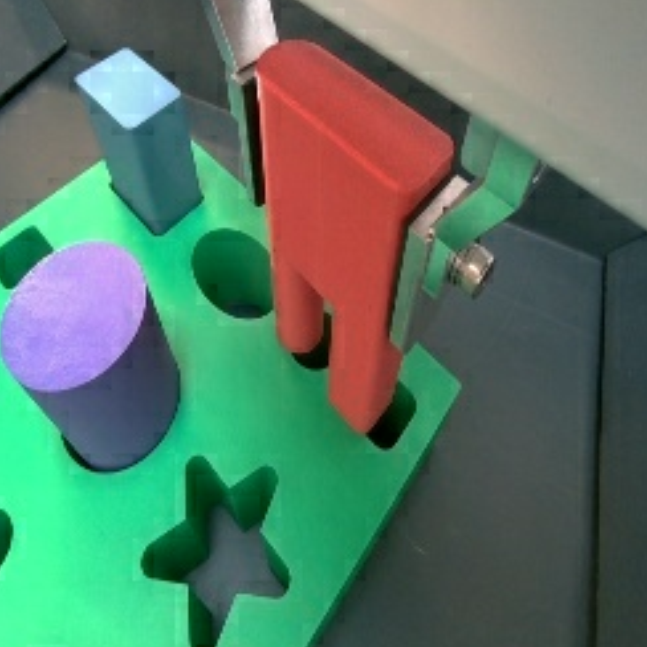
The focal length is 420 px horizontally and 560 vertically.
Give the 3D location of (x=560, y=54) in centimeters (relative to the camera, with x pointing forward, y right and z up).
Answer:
(6.1, 3.5, 3.0)

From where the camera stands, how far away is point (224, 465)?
0.172 metres

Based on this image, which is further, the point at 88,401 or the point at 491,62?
the point at 88,401

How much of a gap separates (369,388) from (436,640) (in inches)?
4.11

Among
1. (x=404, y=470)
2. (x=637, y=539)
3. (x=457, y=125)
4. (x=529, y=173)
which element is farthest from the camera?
(x=457, y=125)

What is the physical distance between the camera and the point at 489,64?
2.72 inches

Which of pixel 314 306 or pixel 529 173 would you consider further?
pixel 314 306

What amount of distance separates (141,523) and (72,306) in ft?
0.224

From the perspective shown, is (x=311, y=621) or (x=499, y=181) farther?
(x=311, y=621)

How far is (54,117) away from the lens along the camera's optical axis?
0.352 m

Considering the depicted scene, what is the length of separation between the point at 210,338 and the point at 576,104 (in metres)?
0.168

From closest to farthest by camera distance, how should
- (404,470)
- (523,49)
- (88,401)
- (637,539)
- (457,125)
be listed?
(523,49), (88,401), (404,470), (637,539), (457,125)

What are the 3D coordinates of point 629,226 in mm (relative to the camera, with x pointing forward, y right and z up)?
(280, 206, 49)

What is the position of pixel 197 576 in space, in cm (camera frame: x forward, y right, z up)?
(19.6, -6.1, -9.1)

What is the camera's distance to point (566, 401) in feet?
0.818

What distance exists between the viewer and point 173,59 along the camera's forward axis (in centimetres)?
36.1

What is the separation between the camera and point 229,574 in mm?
197

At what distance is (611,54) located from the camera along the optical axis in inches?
2.27

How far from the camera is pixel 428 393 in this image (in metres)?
0.192

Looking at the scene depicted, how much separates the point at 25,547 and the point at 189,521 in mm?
61

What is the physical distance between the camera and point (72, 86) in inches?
14.69

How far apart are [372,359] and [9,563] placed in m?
0.148

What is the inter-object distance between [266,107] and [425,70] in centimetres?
6.2
